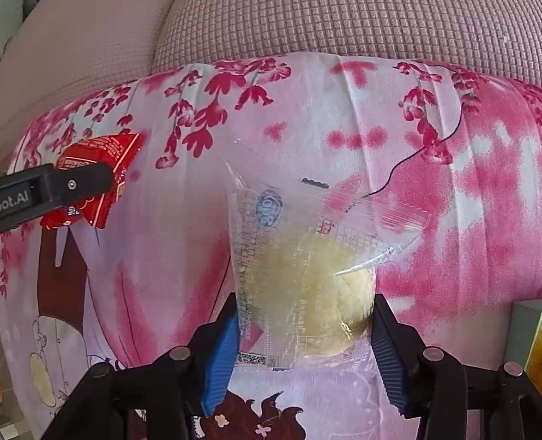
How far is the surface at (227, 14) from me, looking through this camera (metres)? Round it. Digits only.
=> 0.19
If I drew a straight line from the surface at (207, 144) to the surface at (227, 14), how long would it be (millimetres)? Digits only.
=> 127
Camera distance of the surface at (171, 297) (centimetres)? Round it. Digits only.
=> 16
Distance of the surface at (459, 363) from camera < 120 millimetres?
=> Yes.
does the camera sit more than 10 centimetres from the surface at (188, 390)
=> No.
